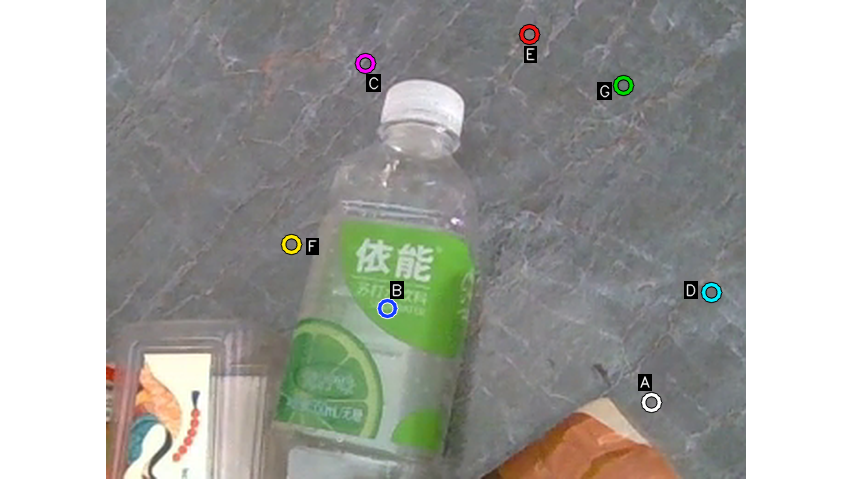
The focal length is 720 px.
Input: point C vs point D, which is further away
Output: point C
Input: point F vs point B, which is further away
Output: point F
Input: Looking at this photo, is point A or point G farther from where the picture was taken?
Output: point G
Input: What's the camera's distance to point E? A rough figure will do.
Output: ~33 cm
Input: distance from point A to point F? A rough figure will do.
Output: ~16 cm
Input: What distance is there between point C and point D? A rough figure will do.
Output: ~18 cm
